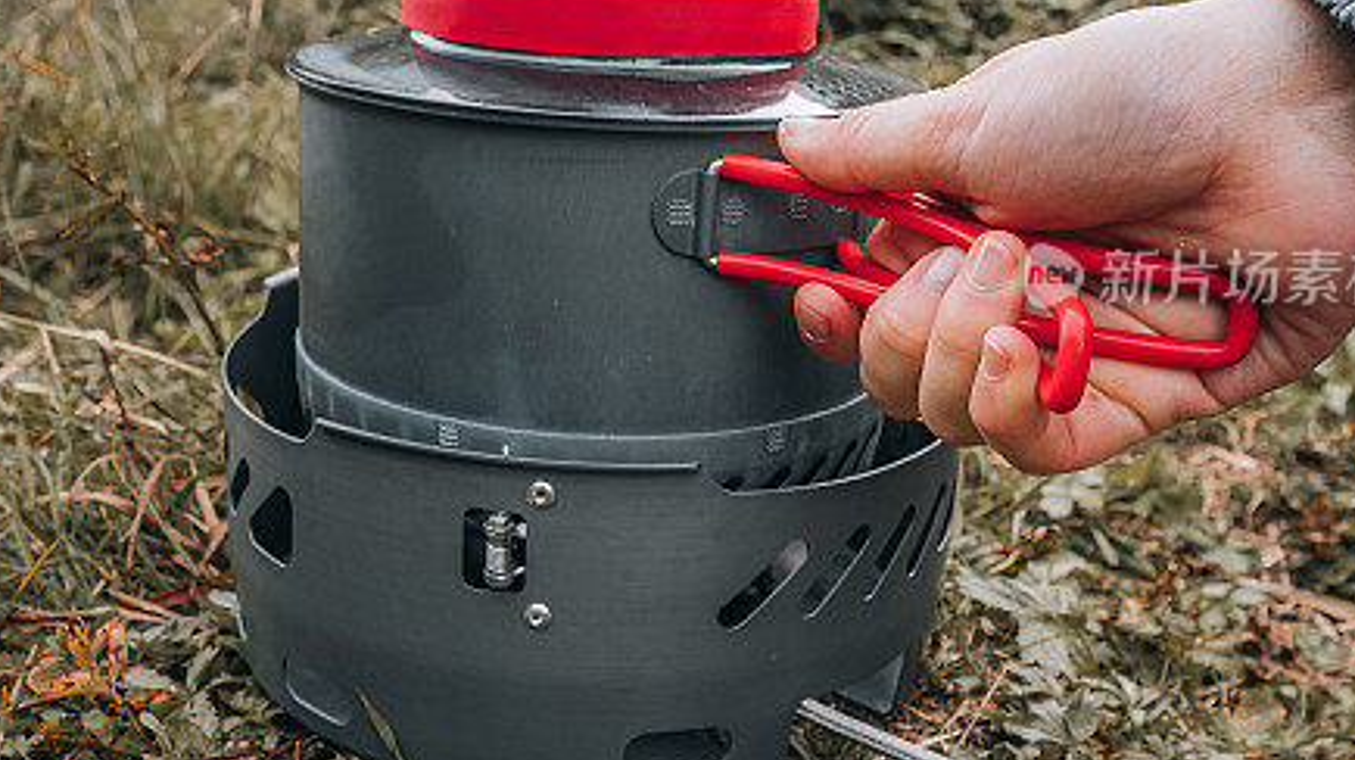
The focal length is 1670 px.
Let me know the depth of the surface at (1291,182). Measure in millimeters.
398
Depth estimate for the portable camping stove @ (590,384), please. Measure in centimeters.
39.2
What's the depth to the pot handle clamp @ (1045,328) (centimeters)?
36.9
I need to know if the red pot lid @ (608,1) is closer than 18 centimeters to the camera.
Nope
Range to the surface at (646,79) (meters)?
0.389
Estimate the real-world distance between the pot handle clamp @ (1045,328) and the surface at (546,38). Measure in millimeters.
131
